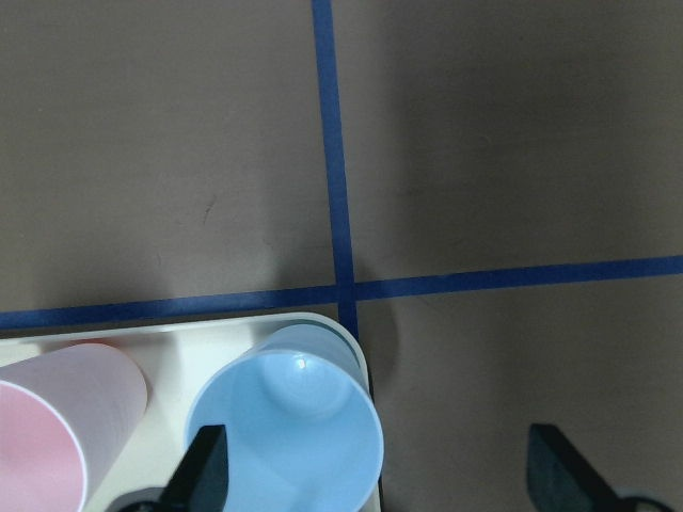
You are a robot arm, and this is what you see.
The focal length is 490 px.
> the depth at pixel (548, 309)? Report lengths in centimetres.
26.5 cm.
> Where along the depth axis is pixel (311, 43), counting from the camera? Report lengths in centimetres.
25.1 cm.
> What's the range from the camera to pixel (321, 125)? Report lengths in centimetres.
25.6 cm.
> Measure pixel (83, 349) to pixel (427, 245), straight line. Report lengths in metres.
0.183 m.
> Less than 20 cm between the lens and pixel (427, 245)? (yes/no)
No.
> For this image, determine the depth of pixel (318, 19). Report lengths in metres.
0.250 m.
